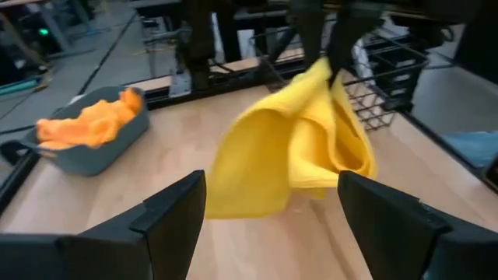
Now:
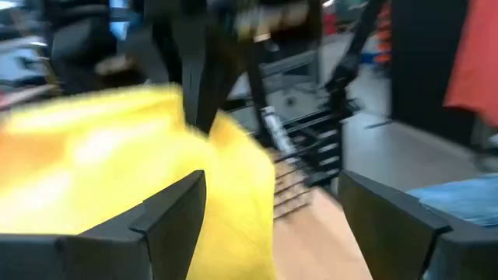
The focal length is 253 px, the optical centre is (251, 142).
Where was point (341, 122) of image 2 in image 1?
[427, 51]
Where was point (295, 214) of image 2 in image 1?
[375, 131]
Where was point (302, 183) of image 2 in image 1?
[380, 106]
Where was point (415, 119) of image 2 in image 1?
[489, 65]
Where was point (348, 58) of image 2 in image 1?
out of view
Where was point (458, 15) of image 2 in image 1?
out of view
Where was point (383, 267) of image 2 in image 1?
on the gripper
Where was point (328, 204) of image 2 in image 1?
[410, 128]
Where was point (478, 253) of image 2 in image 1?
on the gripper
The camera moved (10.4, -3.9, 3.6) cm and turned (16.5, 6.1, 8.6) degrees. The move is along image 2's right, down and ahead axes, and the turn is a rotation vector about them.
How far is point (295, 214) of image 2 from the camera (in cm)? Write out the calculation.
Match in image 1: (375, 131)
Lens distortion: small
With the camera's turn undone = (375, 131) rotated by (-16.5, -6.1, -8.6) degrees = (348, 187)
Disparity in x = 348 - 295 = 53 px
Pixels from centre = 348 - 251 = 97 px
Depth = (focal length · move right - pixels from centre · move ahead) / disparity = (253 · 10.4 - 97 · 3.6) / 53 = (2631.2 - 349.2) / 53 = 2282 / 53 = 43.1 cm
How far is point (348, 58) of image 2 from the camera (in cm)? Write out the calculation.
Match in image 1: out of view, so can't triangulate
Estimated depth ≈ 64.2 cm
